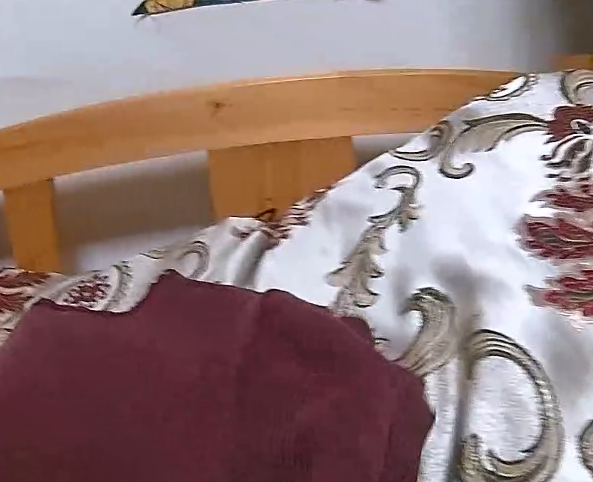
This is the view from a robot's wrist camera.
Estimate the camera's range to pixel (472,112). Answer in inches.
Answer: Depth: 13.9 inches.
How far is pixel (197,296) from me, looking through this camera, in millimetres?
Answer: Around 243 millimetres.
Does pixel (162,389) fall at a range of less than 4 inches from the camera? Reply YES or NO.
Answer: NO.
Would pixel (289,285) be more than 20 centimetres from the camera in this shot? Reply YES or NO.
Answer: YES.
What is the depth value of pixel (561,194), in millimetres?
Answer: Roughly 262 millimetres from the viewpoint.
